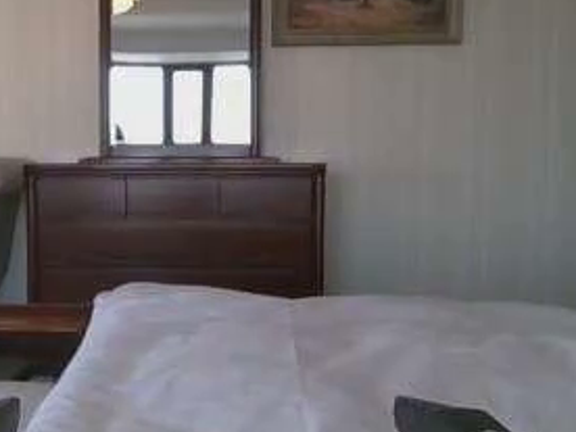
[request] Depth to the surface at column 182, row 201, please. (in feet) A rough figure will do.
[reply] approximately 10ft
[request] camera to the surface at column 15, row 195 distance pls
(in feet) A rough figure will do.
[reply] approximately 10ft
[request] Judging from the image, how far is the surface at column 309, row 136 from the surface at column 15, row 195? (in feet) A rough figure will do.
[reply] approximately 4ft
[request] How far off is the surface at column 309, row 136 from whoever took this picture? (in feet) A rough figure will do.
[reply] approximately 12ft
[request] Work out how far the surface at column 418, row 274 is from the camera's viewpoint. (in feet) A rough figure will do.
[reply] approximately 12ft
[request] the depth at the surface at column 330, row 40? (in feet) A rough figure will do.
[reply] approximately 12ft
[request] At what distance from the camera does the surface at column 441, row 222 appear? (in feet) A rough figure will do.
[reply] approximately 12ft
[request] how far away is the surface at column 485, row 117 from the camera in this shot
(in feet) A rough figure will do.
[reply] approximately 12ft
